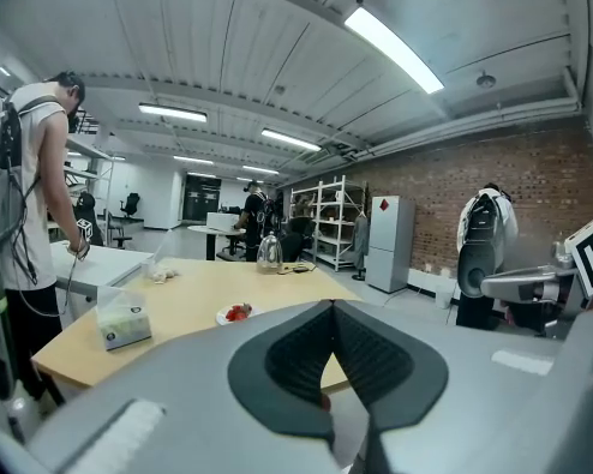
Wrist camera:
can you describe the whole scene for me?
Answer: it's a big indoor workspace with a brick wall, white ceiling lights and metal shelving, and a few people are standing around at different tables. a light wood table in the middle holds a tissue box, a clear kettle-like container and a small plate with something red on it. the dark jaws of a gripper fill the front of the view.
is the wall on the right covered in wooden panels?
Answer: no, it's a brick wall.
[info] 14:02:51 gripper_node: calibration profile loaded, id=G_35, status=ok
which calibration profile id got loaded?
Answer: G_35
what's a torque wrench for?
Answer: it's for tightening a bolt or nut to a specific torque.
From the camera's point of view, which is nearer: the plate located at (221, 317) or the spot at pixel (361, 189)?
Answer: the plate located at (221, 317)
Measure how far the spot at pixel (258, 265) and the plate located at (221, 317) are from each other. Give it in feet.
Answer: 1.7 feet
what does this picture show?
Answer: a gripper's view of a workshop-like room where several people with backpack-style gear stand near tables, with a fridge and shelves along a brick wall.
